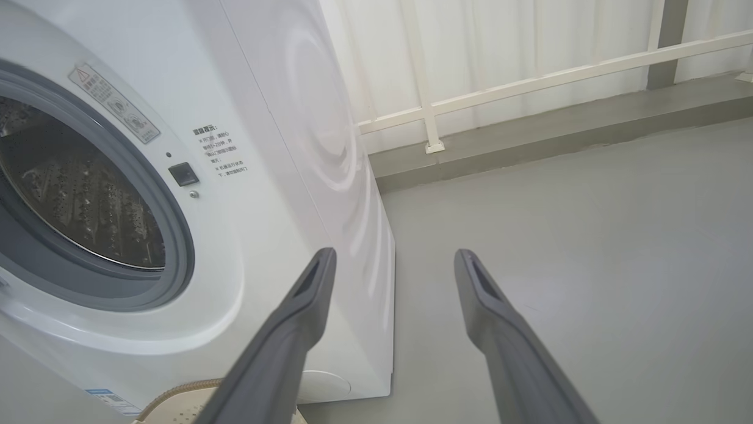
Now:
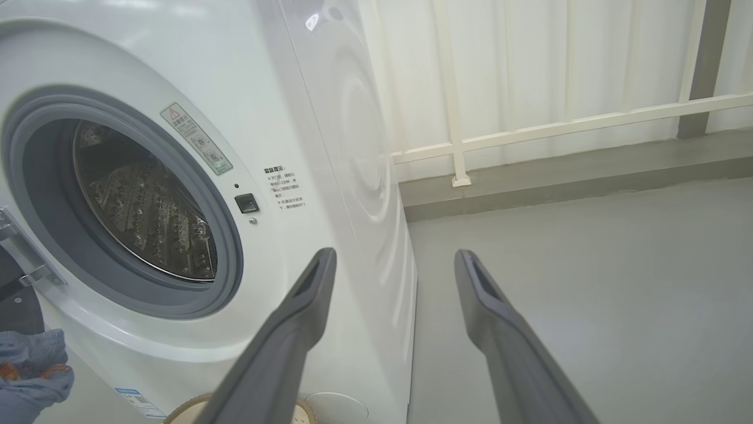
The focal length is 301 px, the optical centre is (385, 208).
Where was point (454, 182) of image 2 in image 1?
[427, 148]
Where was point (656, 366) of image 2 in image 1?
[633, 313]
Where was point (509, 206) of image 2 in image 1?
[484, 169]
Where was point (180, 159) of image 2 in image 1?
[100, 129]
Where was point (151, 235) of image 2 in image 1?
[103, 226]
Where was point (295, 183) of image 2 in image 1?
[231, 144]
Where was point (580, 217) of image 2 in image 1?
[555, 174]
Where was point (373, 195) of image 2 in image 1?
[335, 162]
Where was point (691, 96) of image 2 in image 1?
[659, 44]
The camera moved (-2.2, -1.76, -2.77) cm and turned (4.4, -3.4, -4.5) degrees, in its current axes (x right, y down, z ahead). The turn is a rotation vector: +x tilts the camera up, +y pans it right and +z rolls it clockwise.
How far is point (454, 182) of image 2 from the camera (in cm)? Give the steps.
Match in image 1: (427, 148)
Lens distortion: small
Without the rotation = (427, 148) rotated by (-4.4, 3.4, 4.5) degrees = (448, 175)
Shift in y = 175 - 182 = -7 px, too small to triangulate
Estimated depth ≈ 107.4 cm
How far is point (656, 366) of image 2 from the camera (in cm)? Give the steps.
Match in image 1: (633, 313)
Lens distortion: too large to triangulate
Estimated depth ≈ 46.5 cm
